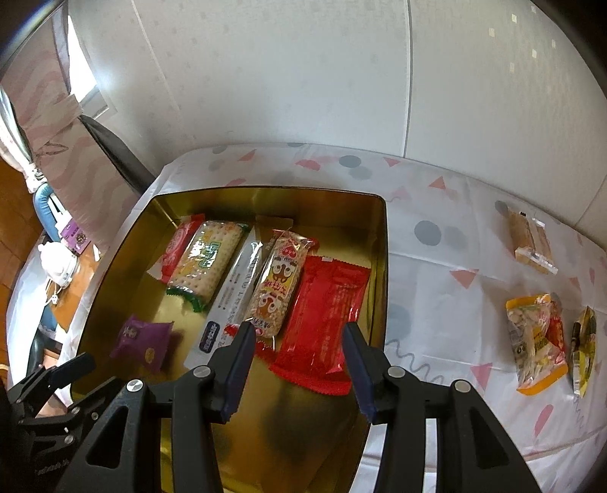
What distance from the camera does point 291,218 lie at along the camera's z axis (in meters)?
0.237

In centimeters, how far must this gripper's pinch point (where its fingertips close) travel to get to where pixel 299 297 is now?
6.0

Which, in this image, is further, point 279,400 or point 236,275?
point 236,275

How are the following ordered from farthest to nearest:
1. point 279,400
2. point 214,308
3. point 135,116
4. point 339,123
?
point 135,116 → point 339,123 → point 214,308 → point 279,400

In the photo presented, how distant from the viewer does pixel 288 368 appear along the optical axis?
0.162 m

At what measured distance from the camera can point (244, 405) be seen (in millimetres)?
161

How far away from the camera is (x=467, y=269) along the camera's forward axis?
0.616 ft

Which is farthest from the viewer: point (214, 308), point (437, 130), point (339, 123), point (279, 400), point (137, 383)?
point (339, 123)

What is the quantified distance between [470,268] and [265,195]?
21.8cm

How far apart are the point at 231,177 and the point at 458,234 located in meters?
0.306

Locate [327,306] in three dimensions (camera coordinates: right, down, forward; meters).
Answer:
(0.022, 0.034, 0.180)

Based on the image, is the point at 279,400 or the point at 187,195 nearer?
the point at 279,400

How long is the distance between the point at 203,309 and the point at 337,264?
13.2 centimetres

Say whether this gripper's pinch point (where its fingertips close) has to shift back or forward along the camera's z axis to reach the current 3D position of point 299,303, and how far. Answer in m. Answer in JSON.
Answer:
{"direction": "forward", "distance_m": 0.056}

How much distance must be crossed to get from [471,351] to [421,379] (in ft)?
0.178

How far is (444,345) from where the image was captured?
0.158 metres

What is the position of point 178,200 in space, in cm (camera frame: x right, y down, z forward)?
(-14.6, -7.6, 24.7)

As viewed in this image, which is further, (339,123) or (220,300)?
(339,123)

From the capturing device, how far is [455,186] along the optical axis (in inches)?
9.68

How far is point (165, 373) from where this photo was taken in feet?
0.594

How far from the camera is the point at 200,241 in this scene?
9.18 inches

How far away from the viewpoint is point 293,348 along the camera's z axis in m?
0.167

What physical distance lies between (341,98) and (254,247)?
0.748ft

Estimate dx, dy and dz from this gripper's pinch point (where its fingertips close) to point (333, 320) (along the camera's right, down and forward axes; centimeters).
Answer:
(2.5, 0.7, 4.4)

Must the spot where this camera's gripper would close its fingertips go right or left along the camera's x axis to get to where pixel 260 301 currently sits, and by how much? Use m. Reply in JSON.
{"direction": "left", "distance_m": 0.032}

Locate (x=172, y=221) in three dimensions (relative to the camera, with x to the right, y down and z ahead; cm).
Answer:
(-17.5, -5.8, 28.4)

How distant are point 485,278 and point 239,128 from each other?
0.414 meters
